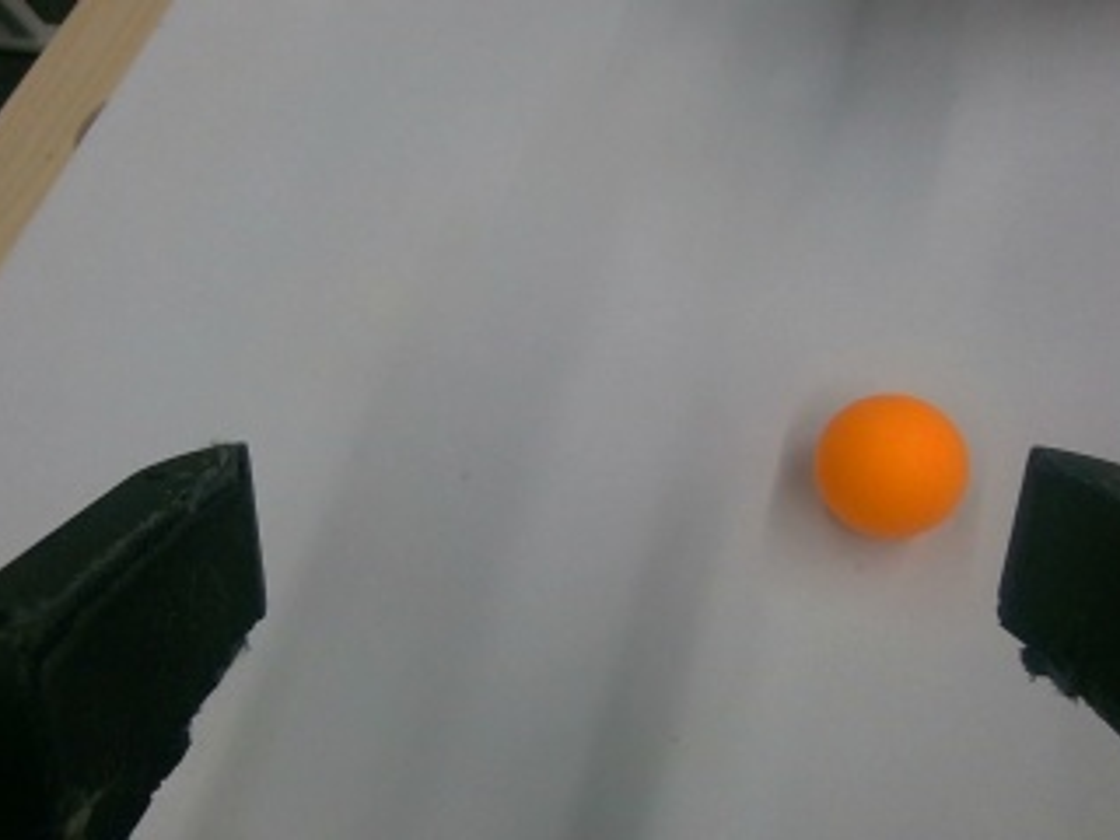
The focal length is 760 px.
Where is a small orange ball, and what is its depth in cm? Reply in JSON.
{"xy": [890, 463], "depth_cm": 20.0}
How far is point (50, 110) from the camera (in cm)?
41.1
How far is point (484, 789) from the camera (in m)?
0.221
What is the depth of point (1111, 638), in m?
0.075
